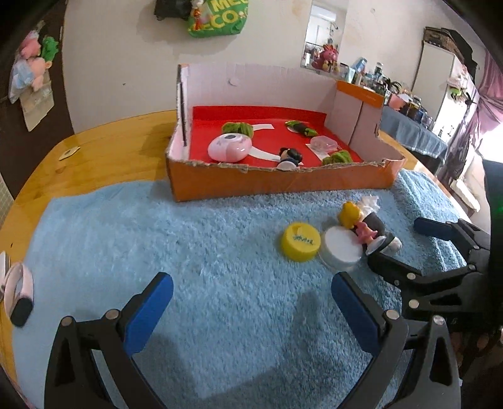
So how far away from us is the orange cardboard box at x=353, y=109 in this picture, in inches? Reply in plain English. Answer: Approximately 10.5in.
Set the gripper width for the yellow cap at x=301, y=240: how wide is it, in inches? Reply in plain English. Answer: 1.1in
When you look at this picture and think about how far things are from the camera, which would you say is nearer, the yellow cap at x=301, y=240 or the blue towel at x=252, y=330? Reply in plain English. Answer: The blue towel, it seems.
